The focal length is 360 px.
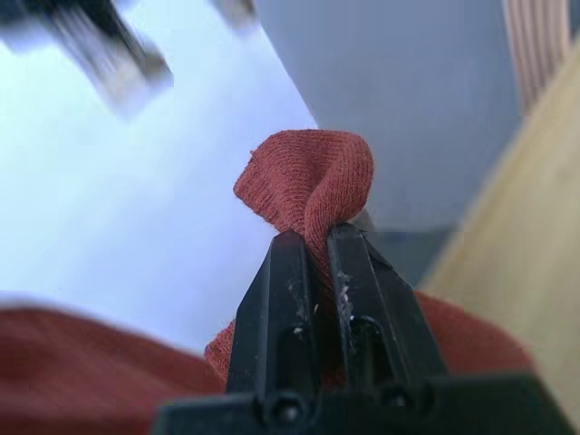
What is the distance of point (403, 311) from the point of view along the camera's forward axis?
6.7cm

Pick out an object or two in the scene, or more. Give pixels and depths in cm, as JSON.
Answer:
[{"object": "rust red knit sock", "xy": [308, 181], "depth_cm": 10.3}]

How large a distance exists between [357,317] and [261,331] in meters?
0.018

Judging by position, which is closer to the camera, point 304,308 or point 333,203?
point 304,308

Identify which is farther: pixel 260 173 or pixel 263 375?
pixel 260 173

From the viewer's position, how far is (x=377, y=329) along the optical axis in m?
0.062

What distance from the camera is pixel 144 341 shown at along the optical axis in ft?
0.442

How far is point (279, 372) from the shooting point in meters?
0.062

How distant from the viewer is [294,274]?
76mm

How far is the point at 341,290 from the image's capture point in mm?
69

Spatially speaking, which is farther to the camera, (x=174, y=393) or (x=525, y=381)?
(x=174, y=393)

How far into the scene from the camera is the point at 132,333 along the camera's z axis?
0.137 m

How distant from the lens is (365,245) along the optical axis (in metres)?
0.082

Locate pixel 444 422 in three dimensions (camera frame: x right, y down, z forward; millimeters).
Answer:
(20, 28, 48)

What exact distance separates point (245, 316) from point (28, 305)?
0.123 m

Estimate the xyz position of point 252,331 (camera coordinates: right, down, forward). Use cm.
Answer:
(-0.8, 2.2, 6.9)

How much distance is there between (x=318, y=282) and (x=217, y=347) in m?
0.038
